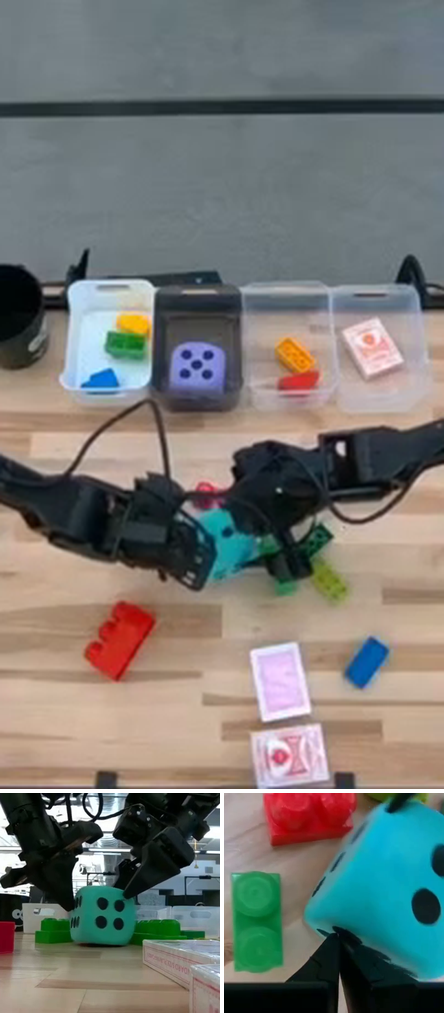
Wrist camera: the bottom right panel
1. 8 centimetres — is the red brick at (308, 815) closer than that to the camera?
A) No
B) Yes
A) No
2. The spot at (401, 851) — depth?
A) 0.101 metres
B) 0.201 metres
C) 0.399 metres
A) 0.101 metres
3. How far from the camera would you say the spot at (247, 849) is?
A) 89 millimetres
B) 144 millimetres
B) 144 millimetres
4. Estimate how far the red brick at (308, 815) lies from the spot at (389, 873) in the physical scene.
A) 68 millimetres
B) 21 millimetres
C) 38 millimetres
A) 68 millimetres
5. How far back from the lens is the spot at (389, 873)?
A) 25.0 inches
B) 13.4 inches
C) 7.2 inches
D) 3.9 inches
D) 3.9 inches
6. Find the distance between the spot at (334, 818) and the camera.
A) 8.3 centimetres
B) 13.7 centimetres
B) 13.7 centimetres
